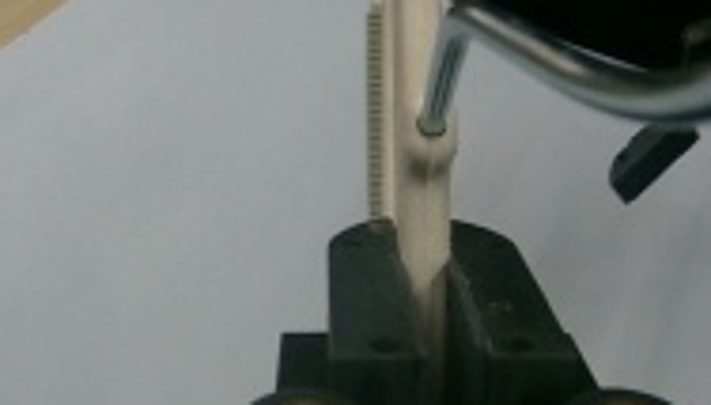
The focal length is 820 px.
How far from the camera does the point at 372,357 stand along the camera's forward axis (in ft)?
0.26

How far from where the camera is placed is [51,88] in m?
0.49

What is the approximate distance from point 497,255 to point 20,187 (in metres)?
0.39

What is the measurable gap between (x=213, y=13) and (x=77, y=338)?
26.1 centimetres

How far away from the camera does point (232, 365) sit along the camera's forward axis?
37.8 cm

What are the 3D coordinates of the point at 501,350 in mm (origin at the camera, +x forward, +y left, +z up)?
(80, -14, -14)

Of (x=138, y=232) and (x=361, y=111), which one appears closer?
(x=138, y=232)

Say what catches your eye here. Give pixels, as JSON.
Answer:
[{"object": "thin hanger", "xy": [414, 157]}]

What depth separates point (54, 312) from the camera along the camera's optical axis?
387 millimetres

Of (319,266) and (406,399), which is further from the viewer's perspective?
(319,266)

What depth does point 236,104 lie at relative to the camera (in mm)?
499

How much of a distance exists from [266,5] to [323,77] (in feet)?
0.27

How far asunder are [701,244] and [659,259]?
3.1cm

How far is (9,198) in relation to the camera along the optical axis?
16.94 inches

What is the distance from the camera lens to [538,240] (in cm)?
45.1

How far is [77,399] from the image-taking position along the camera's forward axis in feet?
1.18

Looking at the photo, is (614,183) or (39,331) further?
(39,331)

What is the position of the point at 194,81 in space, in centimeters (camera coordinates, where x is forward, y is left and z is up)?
(50.8, 9.9, 7.4)
